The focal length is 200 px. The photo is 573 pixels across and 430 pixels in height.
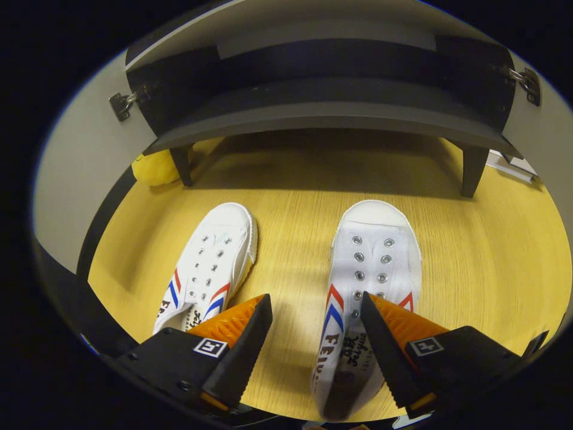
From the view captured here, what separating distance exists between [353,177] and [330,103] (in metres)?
0.12

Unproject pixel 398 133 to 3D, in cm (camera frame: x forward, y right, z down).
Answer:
(29.4, 21.2, -18.7)

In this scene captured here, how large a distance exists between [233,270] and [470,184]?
314 millimetres

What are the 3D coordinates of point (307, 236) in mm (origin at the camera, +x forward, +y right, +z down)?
(209, 23, 27)

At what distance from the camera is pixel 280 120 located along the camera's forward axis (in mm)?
157

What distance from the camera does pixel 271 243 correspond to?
21.3cm

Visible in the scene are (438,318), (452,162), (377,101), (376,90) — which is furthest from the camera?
(452,162)

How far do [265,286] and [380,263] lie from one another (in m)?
0.12

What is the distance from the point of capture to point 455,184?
7.74 inches

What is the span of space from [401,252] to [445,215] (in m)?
0.12

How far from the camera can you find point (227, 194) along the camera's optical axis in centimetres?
28.1

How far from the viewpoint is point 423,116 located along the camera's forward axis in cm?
11.9

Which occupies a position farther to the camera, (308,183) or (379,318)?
(308,183)

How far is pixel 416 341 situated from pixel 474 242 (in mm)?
193

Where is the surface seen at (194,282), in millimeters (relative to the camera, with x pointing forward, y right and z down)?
(160, -92, 72)

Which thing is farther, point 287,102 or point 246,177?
point 246,177

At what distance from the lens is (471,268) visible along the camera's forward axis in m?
0.13

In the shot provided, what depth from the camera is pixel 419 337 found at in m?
0.06

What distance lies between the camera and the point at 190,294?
15.2 centimetres

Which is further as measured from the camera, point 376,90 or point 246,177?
point 246,177

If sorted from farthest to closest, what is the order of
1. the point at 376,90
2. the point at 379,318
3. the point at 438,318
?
the point at 376,90
the point at 438,318
the point at 379,318

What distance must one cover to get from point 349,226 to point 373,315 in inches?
3.53

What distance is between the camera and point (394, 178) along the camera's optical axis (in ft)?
0.75
